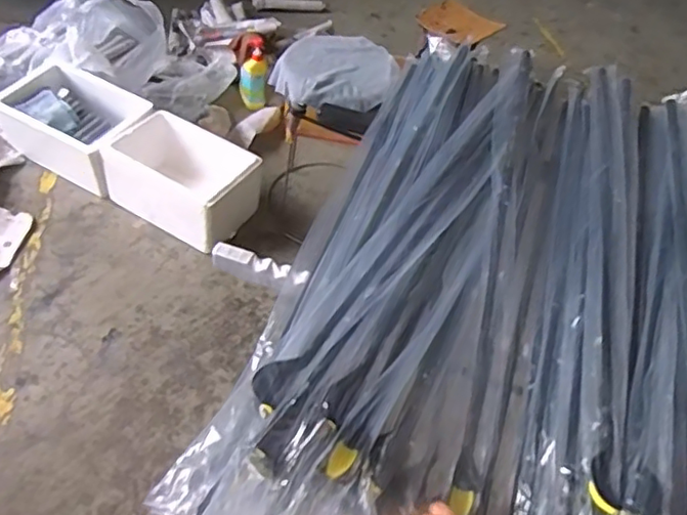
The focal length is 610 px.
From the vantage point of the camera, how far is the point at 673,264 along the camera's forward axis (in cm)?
87.0

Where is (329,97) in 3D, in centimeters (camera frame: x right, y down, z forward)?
(-2.9, -33.9, 125.9)

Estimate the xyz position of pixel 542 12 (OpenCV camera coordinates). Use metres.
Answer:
(0.817, -1.010, 2.418)

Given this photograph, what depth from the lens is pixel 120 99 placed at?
1.64 meters

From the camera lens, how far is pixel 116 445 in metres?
1.17

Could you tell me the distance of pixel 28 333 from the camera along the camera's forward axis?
1308 millimetres

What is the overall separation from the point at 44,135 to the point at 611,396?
152.8cm

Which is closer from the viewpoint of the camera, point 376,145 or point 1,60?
point 376,145

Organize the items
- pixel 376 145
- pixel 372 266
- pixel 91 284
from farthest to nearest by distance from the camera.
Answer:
1. pixel 91 284
2. pixel 376 145
3. pixel 372 266

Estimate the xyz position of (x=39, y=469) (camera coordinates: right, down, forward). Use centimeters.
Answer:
(-54.4, 37.4, 114.5)

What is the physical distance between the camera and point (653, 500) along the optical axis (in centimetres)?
60.6

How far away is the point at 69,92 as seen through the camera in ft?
5.25

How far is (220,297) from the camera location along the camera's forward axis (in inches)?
56.10

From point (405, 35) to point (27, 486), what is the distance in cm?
181.2

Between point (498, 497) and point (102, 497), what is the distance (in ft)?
2.48

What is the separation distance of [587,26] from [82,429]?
2.26 metres

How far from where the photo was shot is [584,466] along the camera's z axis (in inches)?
25.43

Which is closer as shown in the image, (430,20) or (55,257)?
(55,257)

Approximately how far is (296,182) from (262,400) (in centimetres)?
108.9

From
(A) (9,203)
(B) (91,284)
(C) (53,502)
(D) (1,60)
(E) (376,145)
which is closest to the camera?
(E) (376,145)

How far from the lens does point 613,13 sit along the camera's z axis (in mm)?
2432

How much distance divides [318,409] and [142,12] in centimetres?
144.4

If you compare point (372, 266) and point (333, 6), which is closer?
point (372, 266)
